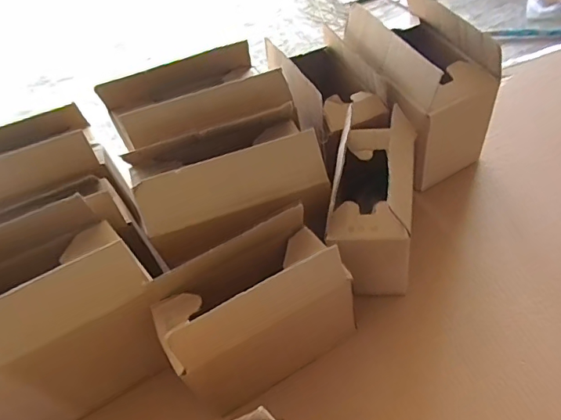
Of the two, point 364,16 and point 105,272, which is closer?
point 105,272

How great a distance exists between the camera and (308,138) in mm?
550

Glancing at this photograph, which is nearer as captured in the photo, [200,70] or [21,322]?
[21,322]

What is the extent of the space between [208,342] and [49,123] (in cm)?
44.4

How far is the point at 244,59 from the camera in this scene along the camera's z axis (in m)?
0.72

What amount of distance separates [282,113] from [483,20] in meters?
2.42

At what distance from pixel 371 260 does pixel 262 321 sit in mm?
189

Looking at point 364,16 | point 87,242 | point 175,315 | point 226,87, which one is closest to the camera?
point 175,315

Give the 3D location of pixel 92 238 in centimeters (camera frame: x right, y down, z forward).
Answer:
(-21.4, 3.4, 56.0)

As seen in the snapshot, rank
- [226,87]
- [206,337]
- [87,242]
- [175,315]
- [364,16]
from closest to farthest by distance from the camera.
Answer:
[206,337] → [175,315] → [87,242] → [226,87] → [364,16]

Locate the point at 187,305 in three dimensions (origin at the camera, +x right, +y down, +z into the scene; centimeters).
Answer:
(-9.6, 10.3, 49.7)

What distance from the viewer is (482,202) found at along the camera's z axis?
683 mm

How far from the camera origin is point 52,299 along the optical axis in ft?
1.55

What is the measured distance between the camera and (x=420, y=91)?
610 mm

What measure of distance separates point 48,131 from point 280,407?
51.9cm

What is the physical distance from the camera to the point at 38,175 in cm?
67.8

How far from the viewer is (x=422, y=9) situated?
71.7cm

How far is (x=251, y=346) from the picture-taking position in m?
0.48

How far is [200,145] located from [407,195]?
0.29 metres

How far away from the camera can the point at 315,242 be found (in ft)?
1.77

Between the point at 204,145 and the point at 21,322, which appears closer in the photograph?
the point at 21,322

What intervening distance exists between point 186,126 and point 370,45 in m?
0.30

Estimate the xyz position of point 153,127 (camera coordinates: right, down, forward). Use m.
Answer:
(-0.158, -0.105, 0.619)
